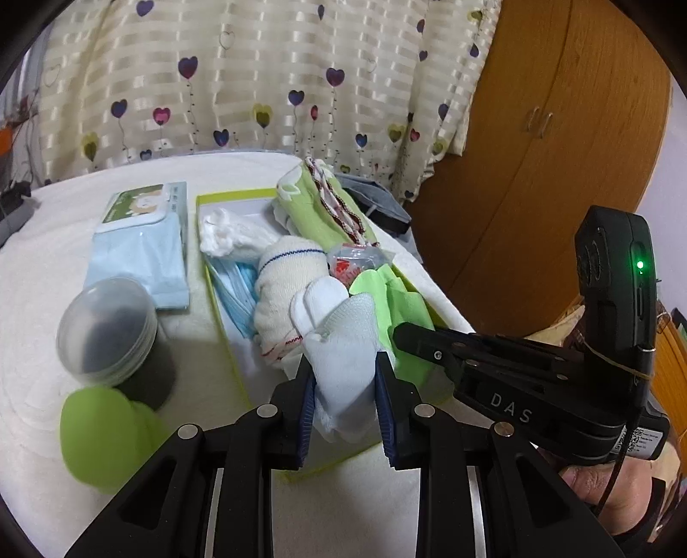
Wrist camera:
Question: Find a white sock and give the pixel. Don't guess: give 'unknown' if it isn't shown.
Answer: 344,344

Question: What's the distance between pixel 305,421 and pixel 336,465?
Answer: Somewhere around 8.4 cm.

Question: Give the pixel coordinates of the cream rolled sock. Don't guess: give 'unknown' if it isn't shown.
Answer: 288,275

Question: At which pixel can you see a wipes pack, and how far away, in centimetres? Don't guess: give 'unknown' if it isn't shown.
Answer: 142,241, 14.3 cm

